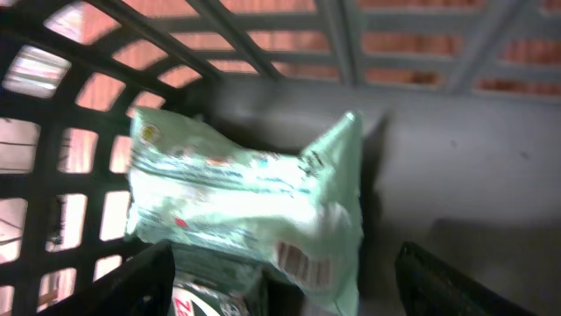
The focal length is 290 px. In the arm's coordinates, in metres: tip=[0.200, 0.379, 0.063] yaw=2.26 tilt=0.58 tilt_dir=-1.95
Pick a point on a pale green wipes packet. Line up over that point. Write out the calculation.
Pale green wipes packet: pixel (259, 205)
Spot straight below the gripper: (282, 257)
Offset right in the picture: about -0.011 m
Offset up in the picture: about 0.017 m
Picture right, in the arm's axes = (cos(yaw), sin(yaw)) = (cos(2.26), sin(2.26)) = (-0.636, 0.772)
Picture up, in the arm's axes = (-sin(yaw), cos(yaw)) = (-0.772, -0.636)
Move = offset right * picture right + offset up * picture up = -0.011 * (-0.636, 0.772) + 0.017 * (-0.772, -0.636) = (-0.006, -0.019) m
New position = tip + move = (0.200, 0.379) + (-0.006, -0.019) = (0.194, 0.360) m
Distance to move = sqrt((-0.006)^2 + (-0.019)^2) = 0.01992 m
Already lined up (within 0.02 m)? 0.01992 < 0.02, so yes
